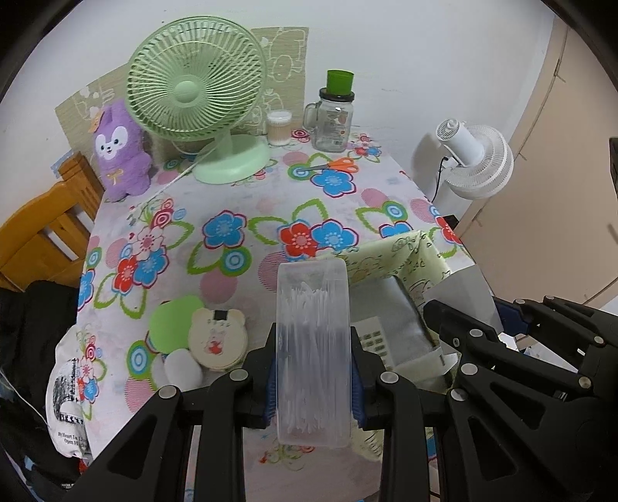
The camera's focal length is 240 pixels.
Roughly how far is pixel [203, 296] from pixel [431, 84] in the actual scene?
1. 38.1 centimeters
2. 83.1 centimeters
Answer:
2
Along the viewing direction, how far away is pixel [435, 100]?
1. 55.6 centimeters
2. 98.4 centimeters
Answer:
1
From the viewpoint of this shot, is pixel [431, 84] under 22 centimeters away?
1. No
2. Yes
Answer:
1
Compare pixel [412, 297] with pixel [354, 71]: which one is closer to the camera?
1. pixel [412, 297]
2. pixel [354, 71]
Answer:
1
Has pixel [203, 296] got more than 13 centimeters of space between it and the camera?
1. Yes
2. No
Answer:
1
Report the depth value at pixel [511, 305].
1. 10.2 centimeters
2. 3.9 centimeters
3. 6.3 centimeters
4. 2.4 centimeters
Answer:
1
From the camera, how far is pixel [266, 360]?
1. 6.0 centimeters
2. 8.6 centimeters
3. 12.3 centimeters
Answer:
2
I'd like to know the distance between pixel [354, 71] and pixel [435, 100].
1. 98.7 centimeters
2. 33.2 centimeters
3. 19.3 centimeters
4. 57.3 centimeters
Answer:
2
